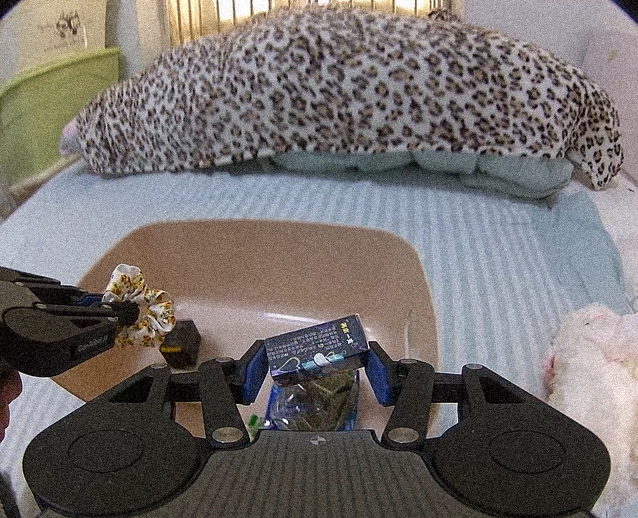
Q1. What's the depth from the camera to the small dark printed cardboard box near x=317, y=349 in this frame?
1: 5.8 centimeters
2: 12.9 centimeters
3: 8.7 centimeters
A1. 2

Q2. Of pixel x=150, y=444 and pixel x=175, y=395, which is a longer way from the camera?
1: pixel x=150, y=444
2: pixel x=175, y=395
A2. 2

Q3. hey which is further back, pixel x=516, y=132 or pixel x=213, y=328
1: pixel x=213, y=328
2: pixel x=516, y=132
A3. 2

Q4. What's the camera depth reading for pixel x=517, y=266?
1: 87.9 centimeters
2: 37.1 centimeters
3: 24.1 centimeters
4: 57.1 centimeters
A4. 2

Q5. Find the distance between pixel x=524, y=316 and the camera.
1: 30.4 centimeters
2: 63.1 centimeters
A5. 1

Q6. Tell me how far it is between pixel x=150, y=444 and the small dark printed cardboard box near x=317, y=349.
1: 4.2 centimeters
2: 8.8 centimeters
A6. 2

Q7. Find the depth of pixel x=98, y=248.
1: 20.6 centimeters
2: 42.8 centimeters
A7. 2

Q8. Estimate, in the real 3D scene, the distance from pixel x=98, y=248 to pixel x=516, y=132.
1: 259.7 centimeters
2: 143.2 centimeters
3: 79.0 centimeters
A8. 3

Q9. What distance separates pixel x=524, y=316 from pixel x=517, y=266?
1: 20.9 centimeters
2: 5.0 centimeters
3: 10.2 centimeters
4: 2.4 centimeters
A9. 3

